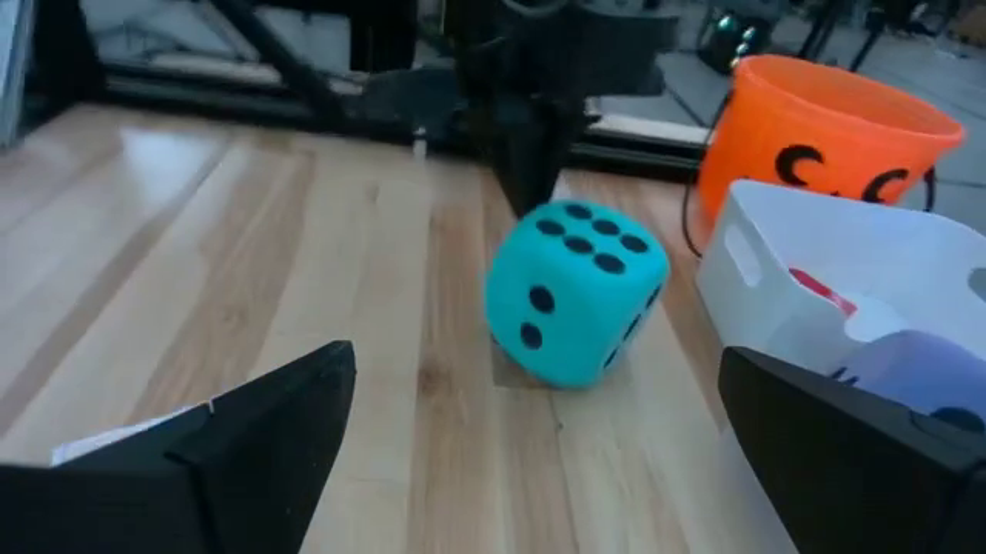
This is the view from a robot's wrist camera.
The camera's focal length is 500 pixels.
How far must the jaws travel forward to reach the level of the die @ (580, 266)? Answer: approximately 5.4 inches
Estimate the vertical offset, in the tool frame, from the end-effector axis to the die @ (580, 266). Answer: 1.0 inches down
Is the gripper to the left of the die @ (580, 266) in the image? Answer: yes
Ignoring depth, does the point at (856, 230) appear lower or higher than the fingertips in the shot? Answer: higher
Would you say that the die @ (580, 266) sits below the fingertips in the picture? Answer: no
